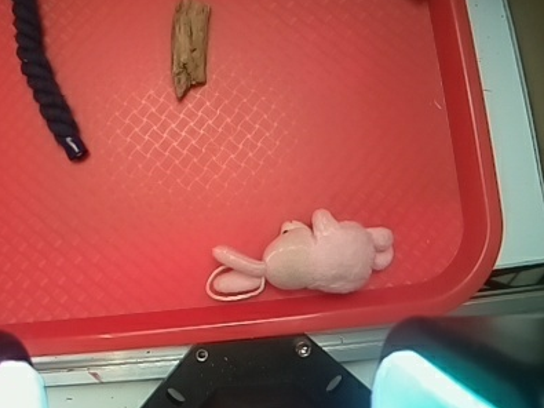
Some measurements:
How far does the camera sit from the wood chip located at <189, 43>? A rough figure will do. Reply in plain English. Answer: That's 281 millimeters.
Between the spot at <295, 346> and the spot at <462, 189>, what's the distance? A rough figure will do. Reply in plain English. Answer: They're about 145 millimeters apart.
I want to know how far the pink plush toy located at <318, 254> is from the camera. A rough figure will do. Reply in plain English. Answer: It's 261 millimeters away.
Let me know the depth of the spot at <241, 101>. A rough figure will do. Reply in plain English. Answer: 291 millimeters or so.
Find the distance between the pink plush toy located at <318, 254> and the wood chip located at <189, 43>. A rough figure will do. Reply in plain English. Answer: I get 152 millimeters.
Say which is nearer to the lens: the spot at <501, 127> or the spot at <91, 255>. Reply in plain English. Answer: The closer one is the spot at <91, 255>.
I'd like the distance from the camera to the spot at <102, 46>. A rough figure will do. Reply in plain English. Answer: Roughly 280 millimeters.
